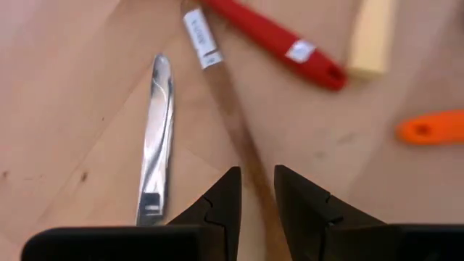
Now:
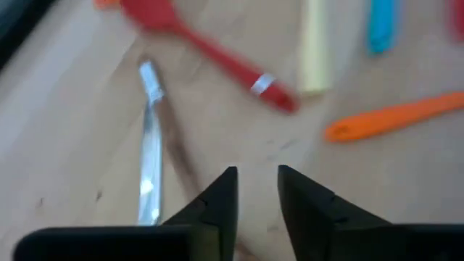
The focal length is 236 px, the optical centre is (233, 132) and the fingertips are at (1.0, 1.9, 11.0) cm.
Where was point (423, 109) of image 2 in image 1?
out of view
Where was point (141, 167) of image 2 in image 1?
[145, 144]
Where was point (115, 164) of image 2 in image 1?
[108, 136]
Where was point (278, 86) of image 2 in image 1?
[324, 56]
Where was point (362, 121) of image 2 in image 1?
[448, 121]
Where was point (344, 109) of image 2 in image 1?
[420, 102]
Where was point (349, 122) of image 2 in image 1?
[431, 120]
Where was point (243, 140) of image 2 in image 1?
[286, 126]
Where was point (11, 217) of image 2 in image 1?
out of view
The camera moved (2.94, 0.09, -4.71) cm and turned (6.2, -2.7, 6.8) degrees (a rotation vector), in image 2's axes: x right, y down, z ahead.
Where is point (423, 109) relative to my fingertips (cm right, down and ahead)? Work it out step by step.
Same point in image 1: out of view, so can't triangulate
Depth by eye ≈ 16.4 cm
Right of the camera ≈ 13.4 cm
Down from the camera ≈ -1.6 cm
From the fingertips = (right, down, depth) − fingertips = (13.4, -1.6, 16.4) − (1.0, 1.9, 11.0) = (12.4, -3.5, 5.4) cm
If I closed now, would that point be between the fingertips? no
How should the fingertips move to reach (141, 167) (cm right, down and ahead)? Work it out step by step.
Same point in image 1: (145, 144)
Lens distortion: small
With the camera's turn undone = (145, 144) rotated by (-6.2, 2.7, -6.8) degrees = (160, 179)
Disparity in x = 160 − 141 = 19 px
Pixels from centre = 160 − 233 = -73 px
Depth = (focal length × move right − pixels from centre × move ahead) / disparity = (236 × 2.94 − (-73) × (-4.71)) / 19 = (693.84 − 343.83) / 19 = 350.01 / 19 = 18.4 cm
Right of the camera = (x − centre x) × depth / focal length = (141 − 233) × 18.4 / 236 = -7.2 cm
Down from the camera = (y − centre y) × depth / focal length = (167 − 132) × 18.4 / 236 = 2.7 cm
From the fingertips = (right, down, depth) − fingertips = (-7.2, 2.7, 18.4) − (1.0, 1.9, 11.0) = (-8.2, 0.8, 7.4) cm
If I closed now, would that point be between the fingertips? no
